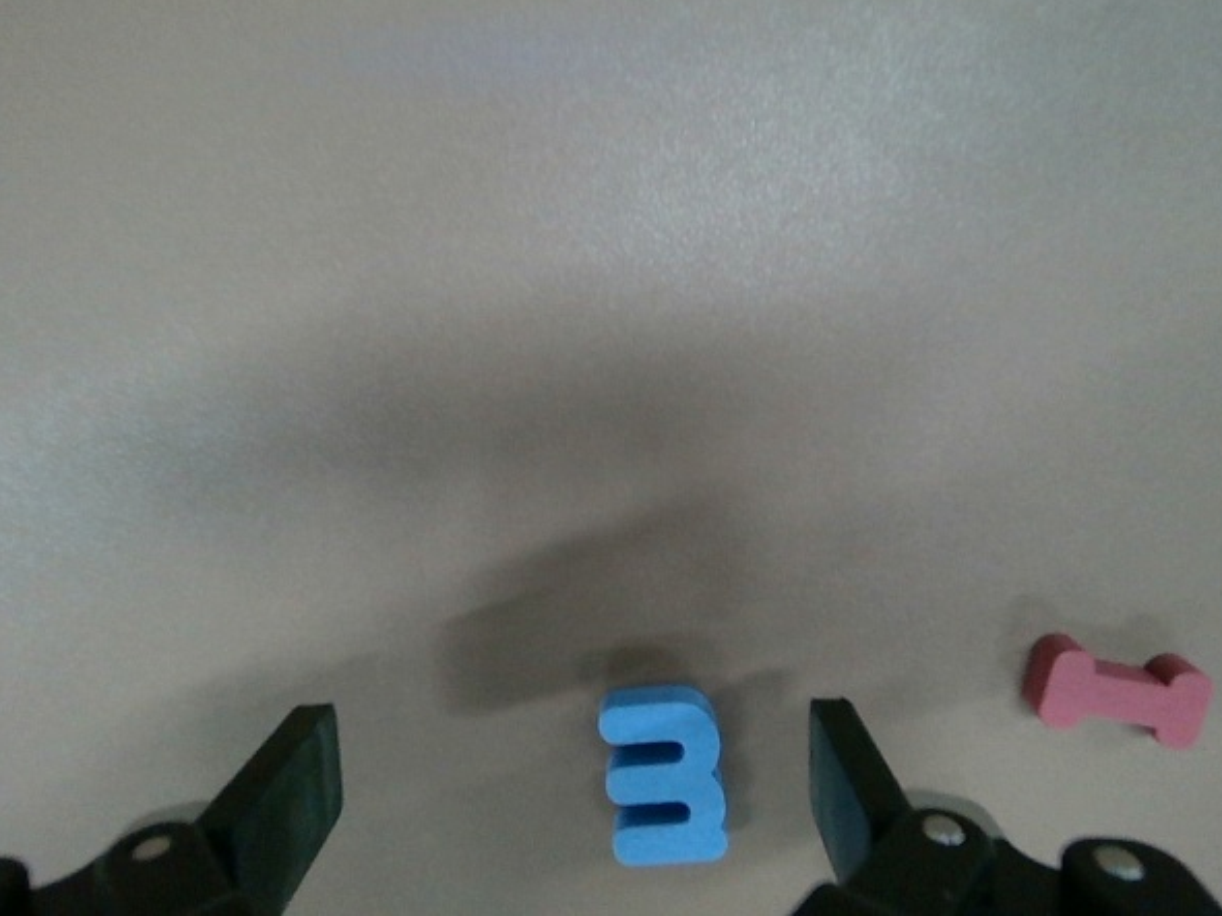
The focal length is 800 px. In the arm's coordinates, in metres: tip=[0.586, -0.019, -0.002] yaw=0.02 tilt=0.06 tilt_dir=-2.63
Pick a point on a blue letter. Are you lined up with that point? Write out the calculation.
Blue letter: at (664, 772)
Going straight down, the gripper lands at: (580, 699)
Offset right in the picture ≈ 0.018 m
Offset up in the picture ≈ -0.012 m
Picture right, in the arm's axes = (cos(yaw), sin(yaw)) = (cos(0.02), sin(0.02)) = (1.000, 0.020)
Picture up, in the arm's axes = (-sin(yaw), cos(yaw)) = (-0.020, 1.000)
Move = offset right × picture right + offset up × picture up = 0.018 × (1.000, 0.020) + (-0.012) × (-0.020, 1.000) = (0.018, -0.012) m
Goal = tip + move = (0.586, -0.019) + (0.018, -0.012) = (0.604, -0.031) m
Length of the move = √(0.018² + (-0.012)²) = 0.022 m
Lined up (within 0.02 m)? 0.022 ≥ 0.02, so no
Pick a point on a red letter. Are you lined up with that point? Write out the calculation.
Red letter: at (1119, 691)
Going straight down, the gripper lands at: (580, 699)
Offset right in the picture ≈ 0.108 m
Offset up in the picture ≈ 0.005 m
Picture right, in the arm's axes = (cos(yaw), sin(yaw)) = (cos(0.02), sin(0.02)) = (1.000, 0.020)
Picture up, in the arm's axes = (-sin(yaw), cos(yaw)) = (-0.020, 1.000)
Move = offset right × picture right + offset up × picture up = 0.108 × (1.000, 0.020) + 0.005 × (-0.020, 1.000) = (0.108, 0.007) m
Goal = tip + move = (0.586, -0.019) + (0.108, 0.007) = (0.694, -0.012) m
Length of the move = √(0.108² + 0.007²) = 0.108 m
Lined up (within 0.02 m)? 0.108 ≥ 0.02, so no
